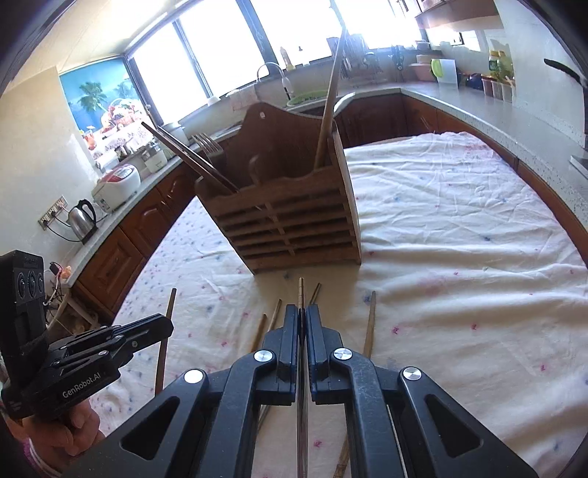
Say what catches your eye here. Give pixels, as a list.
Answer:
- thin dark chopstick (300, 290)

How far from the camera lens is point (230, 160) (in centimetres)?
23.6

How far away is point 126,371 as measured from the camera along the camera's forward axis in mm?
226

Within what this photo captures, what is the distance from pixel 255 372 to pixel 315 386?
0.020 meters

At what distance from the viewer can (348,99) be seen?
0.573 ft

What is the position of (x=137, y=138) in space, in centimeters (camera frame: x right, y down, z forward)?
(-151.9, -108.2, 153.4)

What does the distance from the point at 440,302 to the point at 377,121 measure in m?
1.172

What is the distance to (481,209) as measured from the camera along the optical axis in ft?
0.744

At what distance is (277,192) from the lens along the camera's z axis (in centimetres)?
19.5

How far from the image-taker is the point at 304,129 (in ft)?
0.667

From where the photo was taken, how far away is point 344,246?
9.09 inches

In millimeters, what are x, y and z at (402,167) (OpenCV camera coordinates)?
(184, -150, 353)

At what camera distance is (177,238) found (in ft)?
1.504

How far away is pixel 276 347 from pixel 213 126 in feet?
6.850

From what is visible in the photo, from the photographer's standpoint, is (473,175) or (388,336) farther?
(473,175)

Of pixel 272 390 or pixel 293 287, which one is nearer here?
pixel 272 390

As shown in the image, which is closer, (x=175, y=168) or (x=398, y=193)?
(x=398, y=193)

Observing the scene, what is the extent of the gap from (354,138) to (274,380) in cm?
129.6
